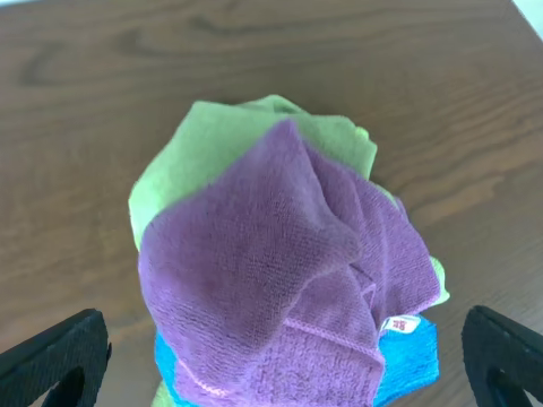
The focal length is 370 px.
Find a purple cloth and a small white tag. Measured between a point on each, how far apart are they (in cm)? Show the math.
Purple cloth: at (284, 258), depth ~ 16.4 cm
Small white tag: at (402, 323), depth ~ 22.3 cm
Difference across the image ~ 8.8 cm
Depth difference = 22.3 - 16.4 = 5.9 cm
Distance = sqrt(difference across the image**2 + depth difference**2) = sqrt(8.8**2 + 5.9**2) = 10.6 cm
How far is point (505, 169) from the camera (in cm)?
36.5
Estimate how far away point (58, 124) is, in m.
0.32
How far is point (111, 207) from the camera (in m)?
0.30
